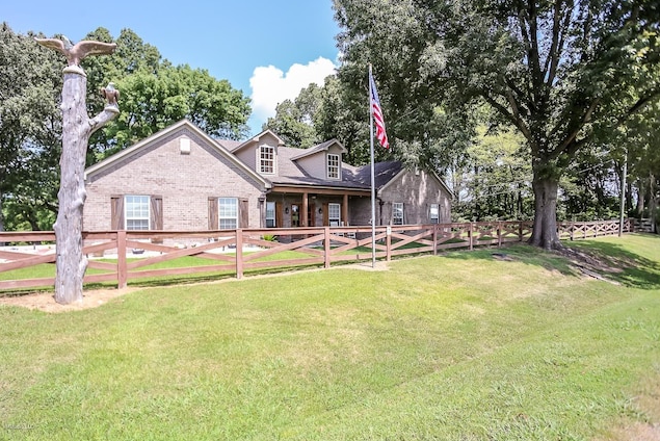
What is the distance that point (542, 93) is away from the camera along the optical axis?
16.2 meters

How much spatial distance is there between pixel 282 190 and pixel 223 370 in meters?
13.6

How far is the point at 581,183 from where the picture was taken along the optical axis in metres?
36.6

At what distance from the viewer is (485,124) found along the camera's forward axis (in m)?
31.4

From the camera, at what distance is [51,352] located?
463cm

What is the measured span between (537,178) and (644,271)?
5992 mm

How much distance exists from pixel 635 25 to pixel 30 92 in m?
27.6

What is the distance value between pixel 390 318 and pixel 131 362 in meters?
4.30

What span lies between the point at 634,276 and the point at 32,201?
110ft

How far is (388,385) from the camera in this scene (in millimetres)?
4664

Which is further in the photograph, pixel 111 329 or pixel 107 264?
pixel 107 264

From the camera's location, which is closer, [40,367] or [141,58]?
[40,367]

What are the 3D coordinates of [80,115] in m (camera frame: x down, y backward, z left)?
(-1.90, -6.72, 4.54)

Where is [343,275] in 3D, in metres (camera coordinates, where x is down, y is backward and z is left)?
(1.36, -9.22, -0.34)

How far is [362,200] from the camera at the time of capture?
21.9 metres

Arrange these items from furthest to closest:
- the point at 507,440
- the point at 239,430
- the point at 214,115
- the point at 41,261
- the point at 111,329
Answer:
the point at 214,115
the point at 41,261
the point at 111,329
the point at 239,430
the point at 507,440

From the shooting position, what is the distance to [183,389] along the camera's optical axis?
416cm

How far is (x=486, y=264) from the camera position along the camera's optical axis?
12.5m

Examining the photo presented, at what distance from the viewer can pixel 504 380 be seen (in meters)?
4.03

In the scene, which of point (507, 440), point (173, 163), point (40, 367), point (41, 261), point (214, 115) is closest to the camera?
point (507, 440)

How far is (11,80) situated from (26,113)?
10.2 feet

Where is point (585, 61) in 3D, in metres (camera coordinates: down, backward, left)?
(-6.03, -13.99, -9.72)

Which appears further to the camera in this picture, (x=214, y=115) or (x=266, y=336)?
(x=214, y=115)
